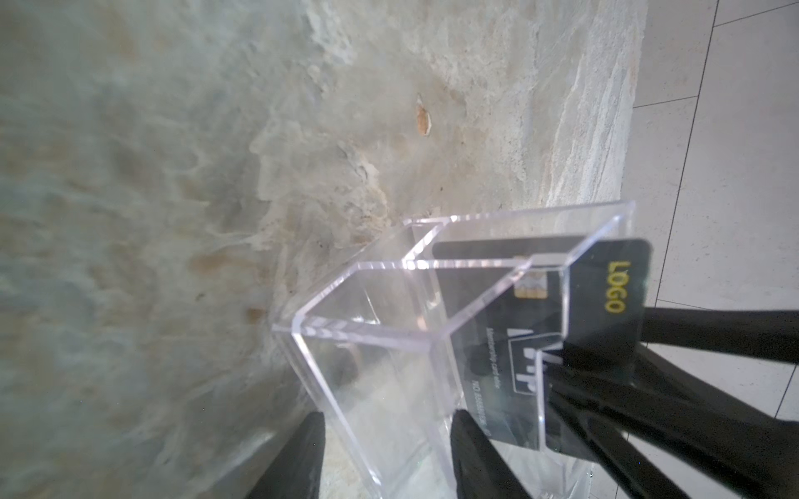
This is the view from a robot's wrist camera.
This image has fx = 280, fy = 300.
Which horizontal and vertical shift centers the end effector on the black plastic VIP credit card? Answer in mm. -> right by 42 millimetres / up by 32 millimetres
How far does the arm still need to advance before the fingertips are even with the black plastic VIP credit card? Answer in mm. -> 8 millimetres
